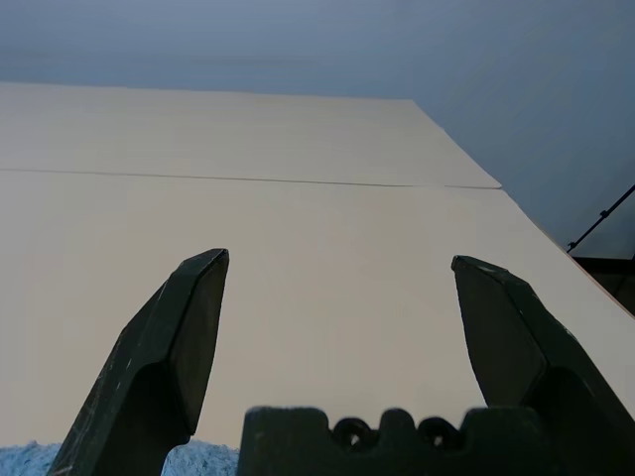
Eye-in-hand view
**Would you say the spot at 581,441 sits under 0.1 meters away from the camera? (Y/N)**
Y

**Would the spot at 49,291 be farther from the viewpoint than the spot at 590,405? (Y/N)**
Y

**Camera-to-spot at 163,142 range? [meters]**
About 0.56 meters

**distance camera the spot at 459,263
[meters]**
About 0.12 meters

